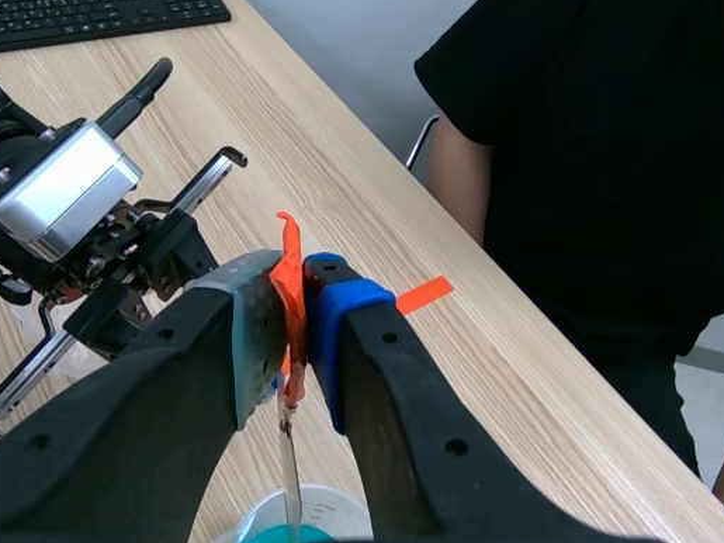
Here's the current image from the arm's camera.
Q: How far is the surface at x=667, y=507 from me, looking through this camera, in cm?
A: 45.5 cm.
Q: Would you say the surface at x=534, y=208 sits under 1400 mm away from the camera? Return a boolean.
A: True
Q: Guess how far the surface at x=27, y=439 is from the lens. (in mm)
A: 63 mm.
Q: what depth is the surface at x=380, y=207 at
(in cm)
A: 59.7 cm.
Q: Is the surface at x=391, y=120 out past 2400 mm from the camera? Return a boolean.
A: False
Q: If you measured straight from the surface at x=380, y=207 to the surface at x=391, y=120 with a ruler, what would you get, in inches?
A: 18.1 in.
